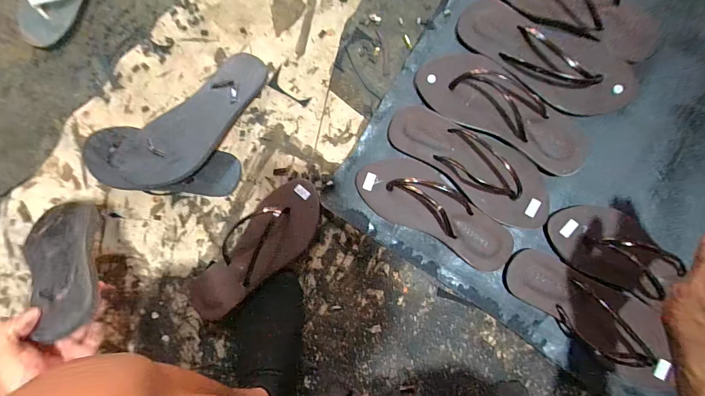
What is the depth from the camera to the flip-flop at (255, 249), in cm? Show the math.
Edges: (192, 307), (318, 195)
Physical size parallel to the image plane ≈ 25.7 cm
Apparent size = √((318 - 192)² + (307 - 195)²) = 169 px
Focal length ≈ 330 px
Depth = focal length × physical size / apparent size = 330 × 25.7 / 169 = 50.2 cm
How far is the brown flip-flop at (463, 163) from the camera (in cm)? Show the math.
Edges: (397, 111), (547, 219)
Physical size parallel to the image plane ≈ 26.5 cm
Apparent size = √((547 - 397)² + (219 - 111)²) = 185 px
Depth = focal length × physical size / apparent size = 330 × 26.5 / 185 = 47.3 cm
